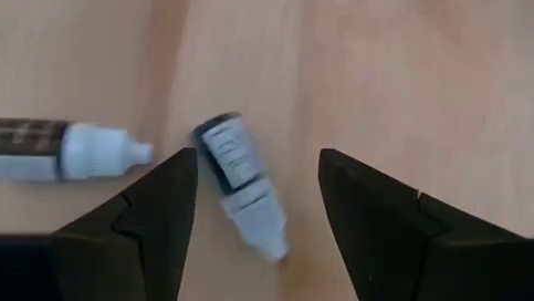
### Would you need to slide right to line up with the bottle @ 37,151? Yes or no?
No

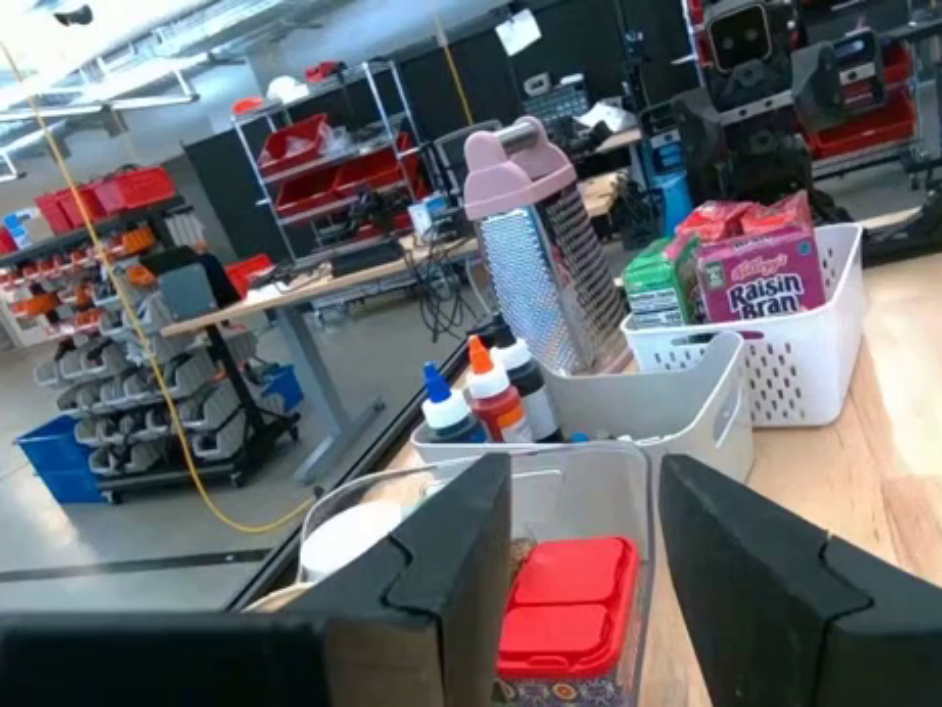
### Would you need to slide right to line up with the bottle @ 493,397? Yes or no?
No

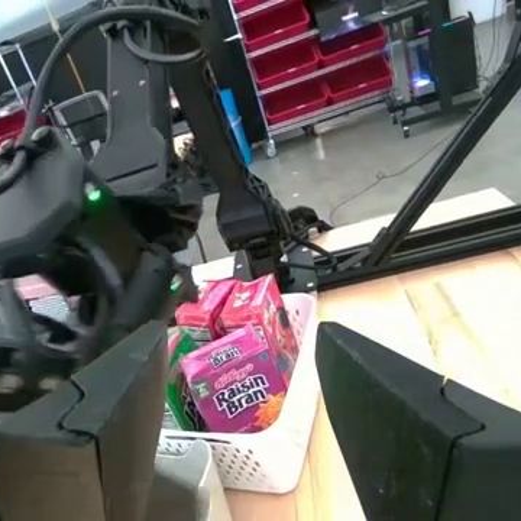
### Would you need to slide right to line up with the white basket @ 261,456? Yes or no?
Yes

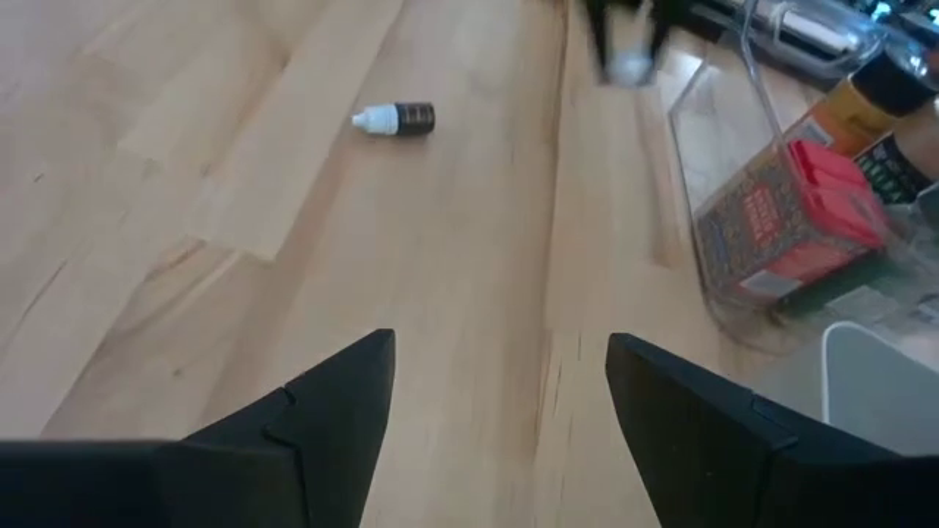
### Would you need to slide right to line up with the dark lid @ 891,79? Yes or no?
Yes

